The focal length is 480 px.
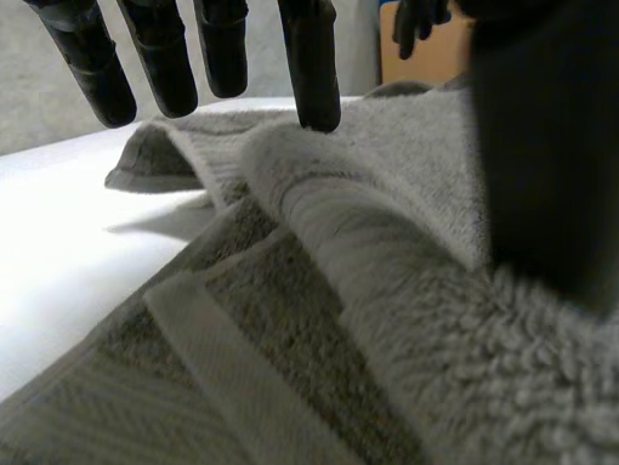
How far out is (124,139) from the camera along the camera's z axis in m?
0.59

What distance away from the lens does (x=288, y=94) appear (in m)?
0.97

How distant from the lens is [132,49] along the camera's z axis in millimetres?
686

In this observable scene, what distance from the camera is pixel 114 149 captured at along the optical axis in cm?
53.5

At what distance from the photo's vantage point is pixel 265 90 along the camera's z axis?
0.93 meters

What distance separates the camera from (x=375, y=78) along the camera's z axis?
1.29 metres

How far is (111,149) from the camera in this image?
0.54 meters

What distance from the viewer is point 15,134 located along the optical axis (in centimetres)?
57.9
